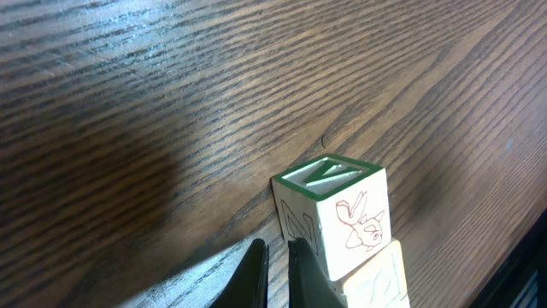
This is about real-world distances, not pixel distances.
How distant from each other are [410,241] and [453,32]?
0.393ft

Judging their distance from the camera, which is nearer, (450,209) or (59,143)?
(59,143)

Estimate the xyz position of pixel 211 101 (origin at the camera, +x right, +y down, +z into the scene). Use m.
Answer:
(-0.021, -0.017, 0.091)

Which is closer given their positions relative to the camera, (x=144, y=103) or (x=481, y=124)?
(x=144, y=103)

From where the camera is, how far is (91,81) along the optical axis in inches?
2.89

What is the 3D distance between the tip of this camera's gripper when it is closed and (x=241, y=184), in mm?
26

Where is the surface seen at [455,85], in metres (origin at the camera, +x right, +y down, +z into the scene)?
(0.104, -0.040, 0.158)

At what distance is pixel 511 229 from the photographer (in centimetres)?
24.0

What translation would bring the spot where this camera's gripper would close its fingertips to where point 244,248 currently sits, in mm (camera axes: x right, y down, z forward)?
(-11, 2, 12)

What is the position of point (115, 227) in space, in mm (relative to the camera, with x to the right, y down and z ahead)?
(-48, 22, 83)

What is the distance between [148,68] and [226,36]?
0.088 feet

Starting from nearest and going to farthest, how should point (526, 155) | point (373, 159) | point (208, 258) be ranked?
point (208, 258)
point (373, 159)
point (526, 155)

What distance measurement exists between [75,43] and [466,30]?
18.4 cm

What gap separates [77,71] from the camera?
0.235 ft

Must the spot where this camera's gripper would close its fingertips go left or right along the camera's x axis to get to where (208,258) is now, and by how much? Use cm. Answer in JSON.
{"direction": "left", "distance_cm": 2.3}

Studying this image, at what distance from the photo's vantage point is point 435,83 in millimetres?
149

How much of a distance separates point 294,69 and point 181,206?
63mm

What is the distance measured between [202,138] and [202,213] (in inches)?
1.03

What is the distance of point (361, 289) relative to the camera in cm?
9.9

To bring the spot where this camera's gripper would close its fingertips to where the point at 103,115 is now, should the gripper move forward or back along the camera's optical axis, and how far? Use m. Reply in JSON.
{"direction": "back", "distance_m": 0.019}

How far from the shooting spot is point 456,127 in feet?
0.548

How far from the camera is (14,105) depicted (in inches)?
2.63

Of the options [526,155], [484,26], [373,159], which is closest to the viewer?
[373,159]

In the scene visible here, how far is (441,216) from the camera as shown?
0.582ft

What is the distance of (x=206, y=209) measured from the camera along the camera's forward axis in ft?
0.316

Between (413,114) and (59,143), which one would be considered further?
(413,114)

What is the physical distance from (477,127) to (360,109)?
10.9 cm
